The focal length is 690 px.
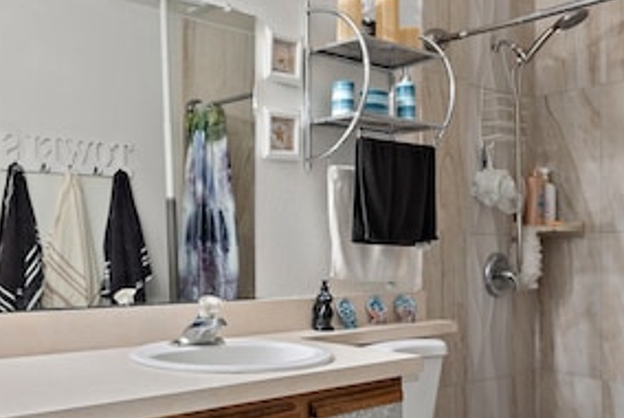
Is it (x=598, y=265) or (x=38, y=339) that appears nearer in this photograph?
(x=38, y=339)

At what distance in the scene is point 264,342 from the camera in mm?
1872

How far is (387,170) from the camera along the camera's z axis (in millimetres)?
2413

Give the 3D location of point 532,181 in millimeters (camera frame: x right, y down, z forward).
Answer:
(860, -104, 3039)

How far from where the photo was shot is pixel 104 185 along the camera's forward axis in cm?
177

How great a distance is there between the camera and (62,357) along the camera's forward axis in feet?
5.01

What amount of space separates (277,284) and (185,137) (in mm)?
562

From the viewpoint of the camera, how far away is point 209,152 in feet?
6.65

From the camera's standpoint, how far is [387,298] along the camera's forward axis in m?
2.50

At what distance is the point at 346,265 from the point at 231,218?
1.60 feet

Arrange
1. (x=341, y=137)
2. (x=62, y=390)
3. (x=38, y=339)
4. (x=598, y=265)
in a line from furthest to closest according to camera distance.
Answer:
(x=598, y=265), (x=341, y=137), (x=38, y=339), (x=62, y=390)

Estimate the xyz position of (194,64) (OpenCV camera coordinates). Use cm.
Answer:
(-35, -42, 200)

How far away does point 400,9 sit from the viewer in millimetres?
2704

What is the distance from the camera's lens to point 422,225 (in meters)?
2.50

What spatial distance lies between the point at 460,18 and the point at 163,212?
63.7 inches

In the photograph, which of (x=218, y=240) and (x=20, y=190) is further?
(x=218, y=240)

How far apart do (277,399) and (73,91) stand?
0.93 metres

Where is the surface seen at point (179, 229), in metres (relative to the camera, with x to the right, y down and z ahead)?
(-0.38, 0.06, 1.92)

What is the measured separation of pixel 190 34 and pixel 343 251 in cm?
88

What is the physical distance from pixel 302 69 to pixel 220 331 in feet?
3.10

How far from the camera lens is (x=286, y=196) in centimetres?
227

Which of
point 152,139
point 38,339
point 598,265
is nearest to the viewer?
point 38,339

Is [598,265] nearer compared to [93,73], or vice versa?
[93,73]
